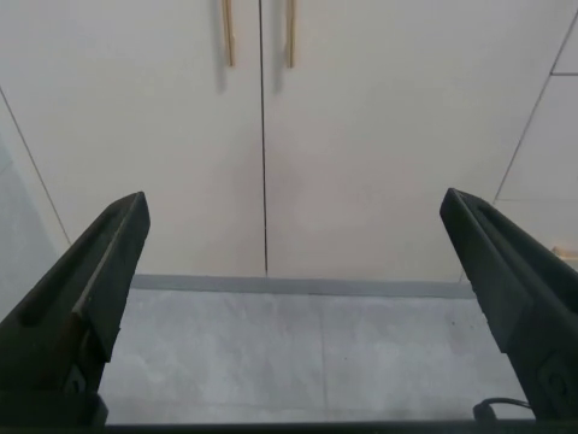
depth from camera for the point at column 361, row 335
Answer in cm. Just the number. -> 88.8
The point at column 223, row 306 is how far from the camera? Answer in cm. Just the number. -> 93.7
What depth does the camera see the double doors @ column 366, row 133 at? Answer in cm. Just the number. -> 64.0
